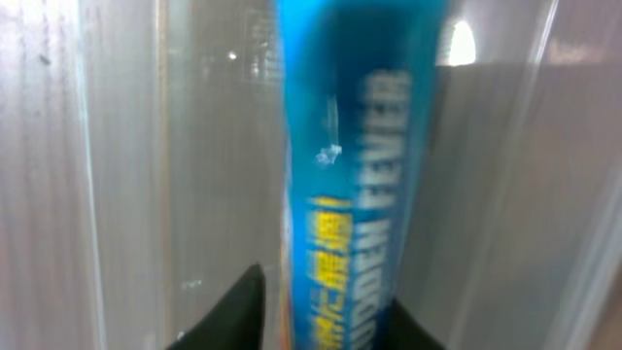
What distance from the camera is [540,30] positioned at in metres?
0.161

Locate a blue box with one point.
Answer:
[350, 175]

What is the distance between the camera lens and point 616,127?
19.1cm

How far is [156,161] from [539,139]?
8.17 inches

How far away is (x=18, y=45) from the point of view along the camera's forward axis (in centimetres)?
12.0

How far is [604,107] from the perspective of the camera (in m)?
0.184

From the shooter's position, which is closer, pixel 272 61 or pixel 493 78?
pixel 272 61

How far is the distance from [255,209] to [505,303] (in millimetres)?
189

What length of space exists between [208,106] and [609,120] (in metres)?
0.231

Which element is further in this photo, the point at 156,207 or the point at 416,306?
the point at 416,306

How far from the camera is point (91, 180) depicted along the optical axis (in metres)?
0.139

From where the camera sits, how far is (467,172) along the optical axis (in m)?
0.178

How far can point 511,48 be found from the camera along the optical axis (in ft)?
0.528

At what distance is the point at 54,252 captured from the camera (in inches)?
5.73

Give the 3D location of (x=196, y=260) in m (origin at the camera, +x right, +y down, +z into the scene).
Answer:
(-0.057, 0.044, 0.161)

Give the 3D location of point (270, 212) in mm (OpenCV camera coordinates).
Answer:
(-19, 20, 161)

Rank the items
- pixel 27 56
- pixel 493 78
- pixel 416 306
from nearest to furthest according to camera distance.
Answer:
1. pixel 27 56
2. pixel 493 78
3. pixel 416 306

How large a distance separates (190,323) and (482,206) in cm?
18.0
